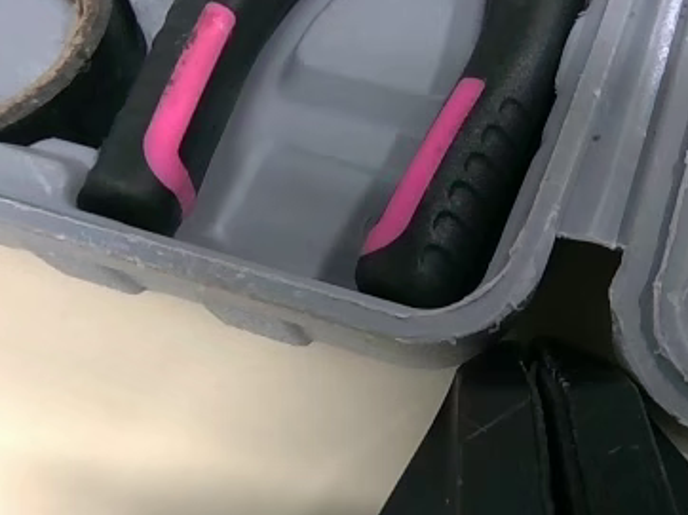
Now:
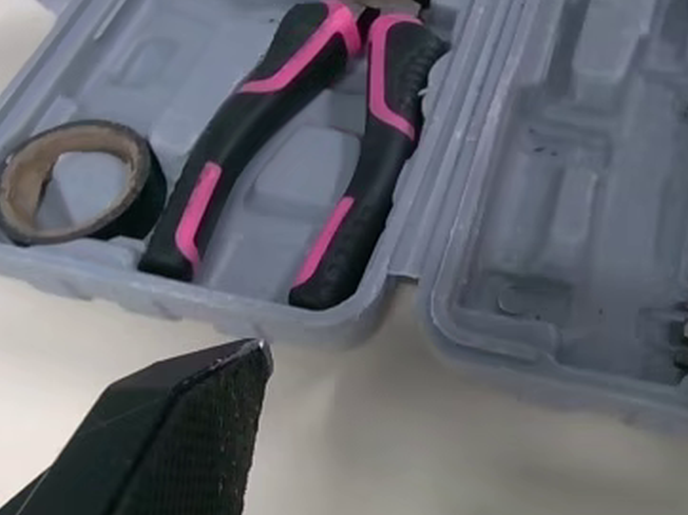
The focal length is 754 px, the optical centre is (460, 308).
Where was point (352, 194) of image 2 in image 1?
[480, 75]
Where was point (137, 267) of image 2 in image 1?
[75, 198]
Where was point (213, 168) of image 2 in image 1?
[220, 15]
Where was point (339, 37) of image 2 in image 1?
out of view
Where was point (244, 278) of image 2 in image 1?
[272, 227]
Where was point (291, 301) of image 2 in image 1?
[361, 282]
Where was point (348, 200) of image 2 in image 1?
[473, 86]
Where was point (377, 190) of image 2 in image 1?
[527, 69]
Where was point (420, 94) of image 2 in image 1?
out of view
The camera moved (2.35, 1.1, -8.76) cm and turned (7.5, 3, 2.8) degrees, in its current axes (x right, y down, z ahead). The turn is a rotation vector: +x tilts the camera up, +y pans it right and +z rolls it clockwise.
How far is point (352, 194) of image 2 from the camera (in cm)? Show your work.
Match in image 1: (480, 75)
Lens distortion: small
Corrected for the turn = (480, 75) rotated by (-7.5, -3, -2.8) degrees = (432, 180)
Shift in x = 432 - 352 = 80 px
Pixels from centre = 432 - 460 = -28 px
Depth = (focal length * move right - pixels from centre * move ahead) / shift = (754 * 2.35 - (-28) * (-8.76)) / 80 = (1771.9 - 245.28) / 80 = 1526.62 / 80 = 19.1 cm
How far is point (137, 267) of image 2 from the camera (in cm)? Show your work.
Match in image 1: (75, 198)
Lens distortion: small
Corrected for the turn = (75, 198) rotated by (-7.5, -3, -2.8) degrees = (25, 316)
Shift in x = 25 - 137 = -112 px
Pixels from centre = 25 - 460 = -435 px
Depth = (focal length * move right - pixels from centre * move ahead) / shift = (754 * 2.35 - (-435) * (-8.76)) / (-112) = (1771.9 - 3810.6) / (-112) = -2038.7 / (-112) = 18.2 cm
